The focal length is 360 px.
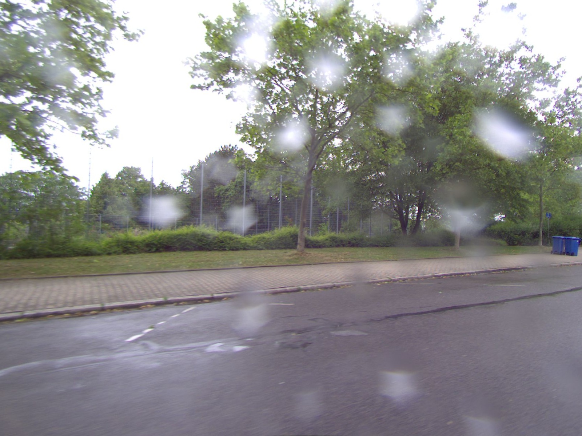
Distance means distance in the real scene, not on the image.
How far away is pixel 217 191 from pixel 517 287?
138ft

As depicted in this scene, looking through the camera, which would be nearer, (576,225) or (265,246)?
(265,246)

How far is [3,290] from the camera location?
7283 mm

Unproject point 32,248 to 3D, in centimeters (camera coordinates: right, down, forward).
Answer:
(-815, 93, 1180)

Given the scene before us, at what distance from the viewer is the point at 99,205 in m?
48.6

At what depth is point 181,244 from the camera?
15210 mm

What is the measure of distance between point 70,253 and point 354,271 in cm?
940

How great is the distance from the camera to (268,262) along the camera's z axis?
12191 millimetres

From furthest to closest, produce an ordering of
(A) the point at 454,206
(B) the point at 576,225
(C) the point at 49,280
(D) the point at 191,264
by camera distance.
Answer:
(B) the point at 576,225
(A) the point at 454,206
(D) the point at 191,264
(C) the point at 49,280

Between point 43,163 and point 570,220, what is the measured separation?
123 ft

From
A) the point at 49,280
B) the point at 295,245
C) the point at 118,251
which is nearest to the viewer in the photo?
the point at 49,280

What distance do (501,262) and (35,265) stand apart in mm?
16196

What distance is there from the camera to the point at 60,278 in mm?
8653

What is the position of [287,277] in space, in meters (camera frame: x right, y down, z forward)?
(-0.09, 1.56, 9.75)

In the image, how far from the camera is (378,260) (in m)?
13.9

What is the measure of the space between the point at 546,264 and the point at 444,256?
4328 mm

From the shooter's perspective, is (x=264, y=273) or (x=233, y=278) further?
(x=264, y=273)

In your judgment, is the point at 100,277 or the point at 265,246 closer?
the point at 100,277

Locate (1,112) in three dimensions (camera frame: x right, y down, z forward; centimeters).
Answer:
(-499, -176, 649)

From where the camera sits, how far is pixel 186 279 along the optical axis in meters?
8.98

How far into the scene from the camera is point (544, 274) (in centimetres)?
1127

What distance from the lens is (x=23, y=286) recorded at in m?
7.70

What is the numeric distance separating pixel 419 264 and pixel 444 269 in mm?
1084
